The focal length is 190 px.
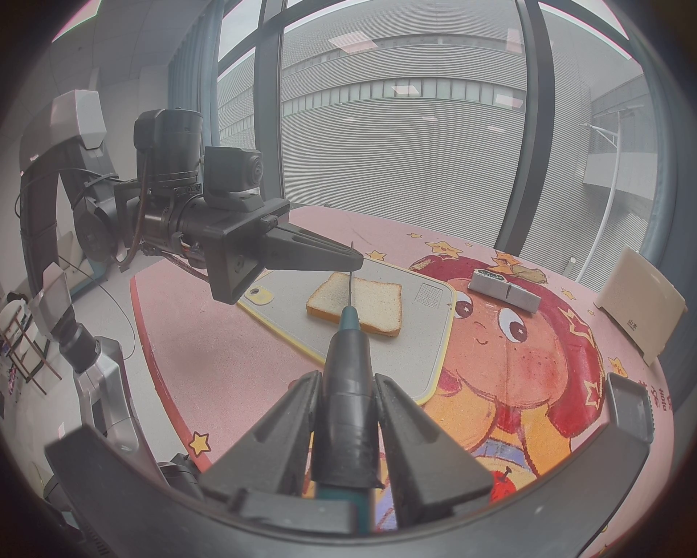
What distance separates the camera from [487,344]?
0.577 ft

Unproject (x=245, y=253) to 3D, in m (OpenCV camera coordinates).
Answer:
(-0.064, -0.016, 0.111)

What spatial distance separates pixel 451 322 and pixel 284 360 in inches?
7.28

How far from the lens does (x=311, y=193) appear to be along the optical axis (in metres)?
1.189

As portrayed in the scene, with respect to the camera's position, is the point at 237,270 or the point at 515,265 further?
the point at 515,265

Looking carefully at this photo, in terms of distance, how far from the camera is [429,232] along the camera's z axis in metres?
0.464

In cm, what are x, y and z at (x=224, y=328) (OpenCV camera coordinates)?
(-13.7, 5.6, 18.7)

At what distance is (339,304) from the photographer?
0.208 m

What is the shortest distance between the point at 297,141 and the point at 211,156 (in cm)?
127.0

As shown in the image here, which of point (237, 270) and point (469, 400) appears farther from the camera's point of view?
point (469, 400)

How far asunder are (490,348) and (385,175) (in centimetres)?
91.6

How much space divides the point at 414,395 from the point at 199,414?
6.95 inches

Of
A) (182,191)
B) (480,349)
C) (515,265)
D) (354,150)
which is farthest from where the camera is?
(354,150)

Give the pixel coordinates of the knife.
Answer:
(347, 342)

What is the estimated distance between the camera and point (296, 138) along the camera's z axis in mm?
1036

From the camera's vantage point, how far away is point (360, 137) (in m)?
0.828

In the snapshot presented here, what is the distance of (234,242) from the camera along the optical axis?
0.097 m

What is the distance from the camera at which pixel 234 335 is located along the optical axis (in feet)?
0.594

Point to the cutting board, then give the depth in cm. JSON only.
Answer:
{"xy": [429, 342], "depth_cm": 17.8}
